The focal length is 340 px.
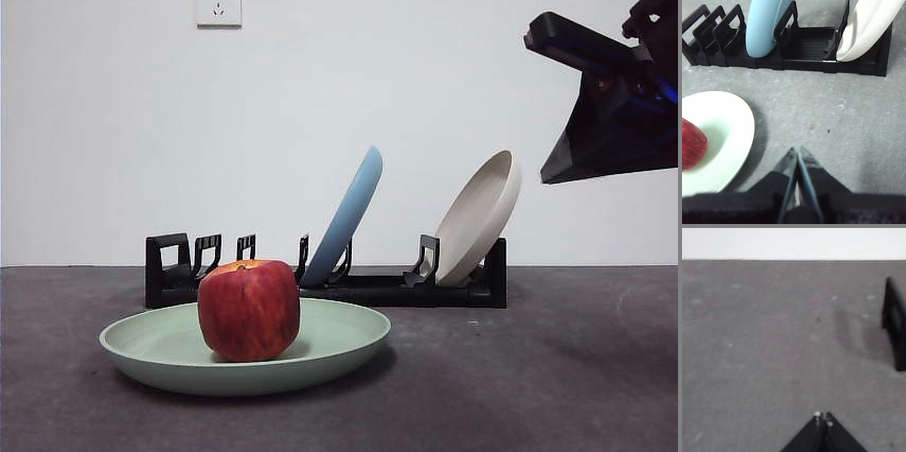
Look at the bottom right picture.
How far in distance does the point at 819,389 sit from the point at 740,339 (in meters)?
0.158

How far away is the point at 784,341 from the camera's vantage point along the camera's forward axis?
0.478 meters

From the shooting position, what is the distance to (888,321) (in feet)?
1.569

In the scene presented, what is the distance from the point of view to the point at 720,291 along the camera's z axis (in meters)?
0.635

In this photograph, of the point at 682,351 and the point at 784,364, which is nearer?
the point at 784,364

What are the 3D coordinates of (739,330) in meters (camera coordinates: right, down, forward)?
(-0.080, -0.013, 0.510)

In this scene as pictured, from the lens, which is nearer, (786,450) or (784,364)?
(786,450)

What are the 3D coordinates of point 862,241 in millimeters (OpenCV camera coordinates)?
(151, -216, 742)

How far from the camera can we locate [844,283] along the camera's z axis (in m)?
0.650

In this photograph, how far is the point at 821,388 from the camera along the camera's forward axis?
1.274 feet

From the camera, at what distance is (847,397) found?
1.221 feet

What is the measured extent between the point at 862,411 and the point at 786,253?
50.5cm

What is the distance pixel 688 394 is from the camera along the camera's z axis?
15.40 inches

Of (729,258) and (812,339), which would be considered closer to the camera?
(812,339)

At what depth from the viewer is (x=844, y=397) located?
372mm

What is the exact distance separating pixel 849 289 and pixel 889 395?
298 millimetres

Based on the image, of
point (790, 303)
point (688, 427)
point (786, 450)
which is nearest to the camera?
point (786, 450)

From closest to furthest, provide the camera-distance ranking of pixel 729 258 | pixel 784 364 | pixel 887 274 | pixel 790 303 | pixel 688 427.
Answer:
pixel 688 427 → pixel 784 364 → pixel 790 303 → pixel 887 274 → pixel 729 258

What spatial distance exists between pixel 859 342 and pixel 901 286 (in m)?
0.220

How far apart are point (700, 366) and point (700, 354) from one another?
1.04 inches

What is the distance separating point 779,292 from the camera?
2.041ft

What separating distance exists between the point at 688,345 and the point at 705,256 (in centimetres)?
36.7

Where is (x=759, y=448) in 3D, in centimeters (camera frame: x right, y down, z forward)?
(-3.2, 10.3, 31.8)
